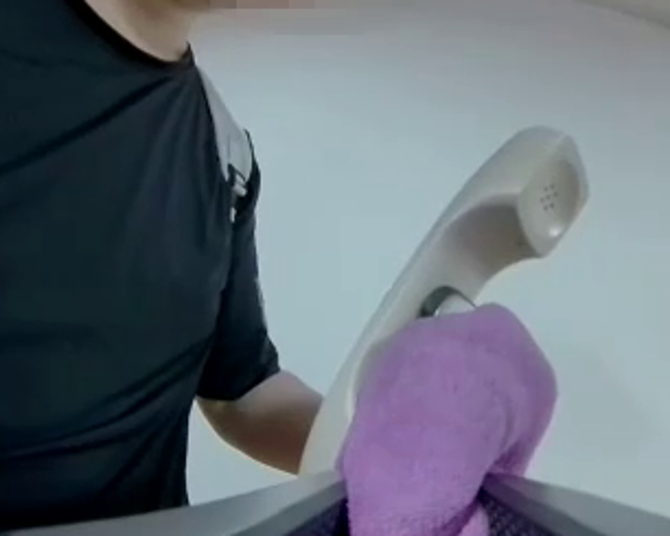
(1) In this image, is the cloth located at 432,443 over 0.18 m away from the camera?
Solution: no
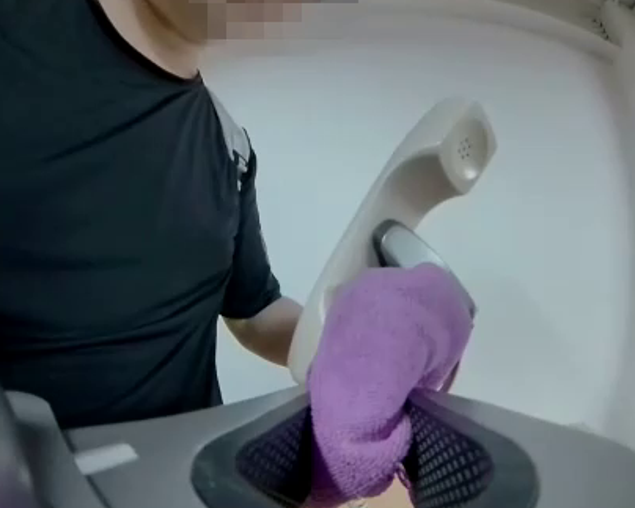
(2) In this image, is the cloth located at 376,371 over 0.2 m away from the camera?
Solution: no
